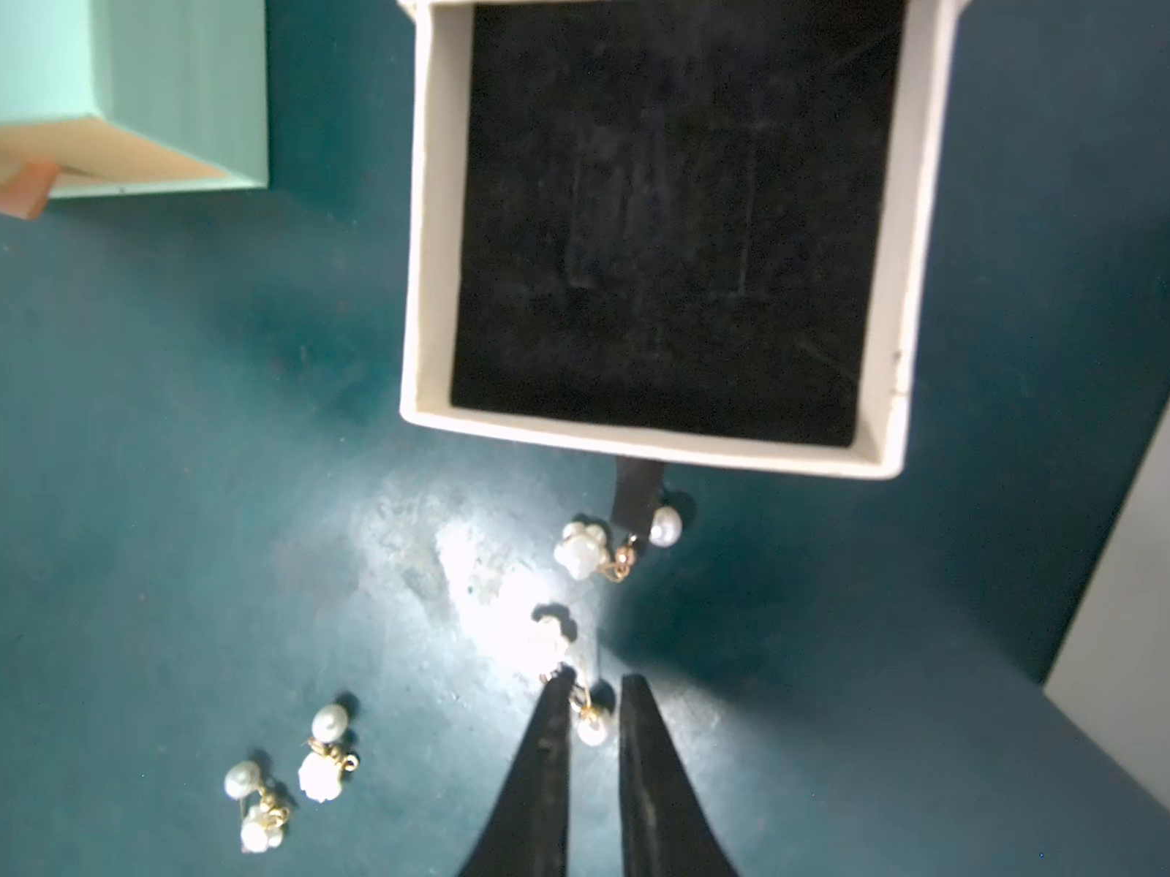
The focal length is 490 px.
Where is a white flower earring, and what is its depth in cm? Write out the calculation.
Pixel: (329, 762)
Edges: (319, 802), (345, 708)
Span in the image = sqrt((345 - 319)**2 + (802 - 708)**2) = 98 px
True span ~ 2.6 cm
Distance = focal length * true span / span in the image = 490 * 2.6 / 98 = 13.0 cm
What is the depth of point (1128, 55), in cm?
8.7
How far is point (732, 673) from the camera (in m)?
0.109
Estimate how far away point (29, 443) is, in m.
0.154
